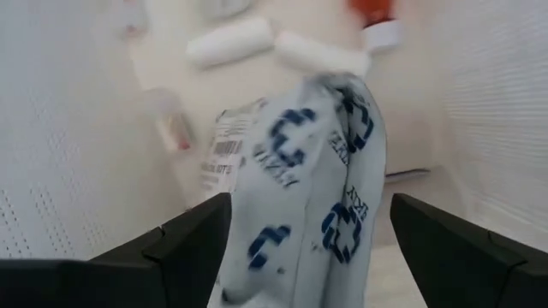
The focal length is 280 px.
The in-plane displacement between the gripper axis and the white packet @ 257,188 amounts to 1.8 cm left and 0.5 cm up.
